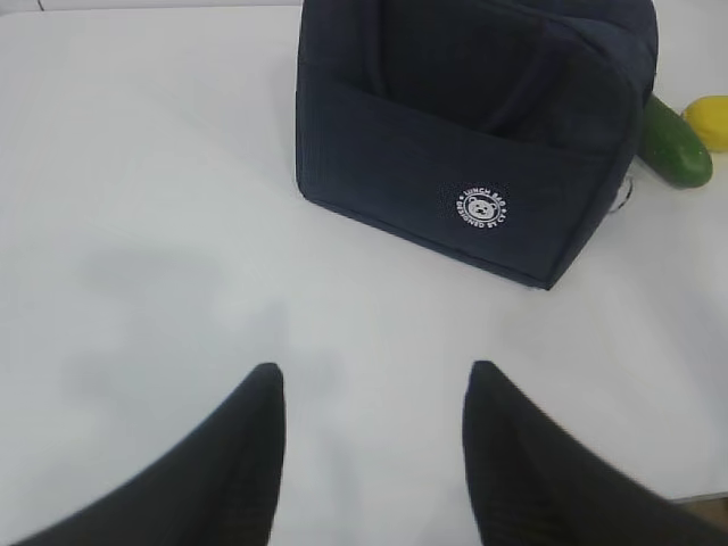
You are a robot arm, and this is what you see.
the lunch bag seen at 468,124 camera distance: 0.344 meters
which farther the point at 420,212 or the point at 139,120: the point at 139,120
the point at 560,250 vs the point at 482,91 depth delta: 0.059 meters
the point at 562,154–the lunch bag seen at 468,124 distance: 0.058 meters
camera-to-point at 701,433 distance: 0.361 meters
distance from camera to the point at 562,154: 0.332 meters
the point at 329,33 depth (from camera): 0.349 meters
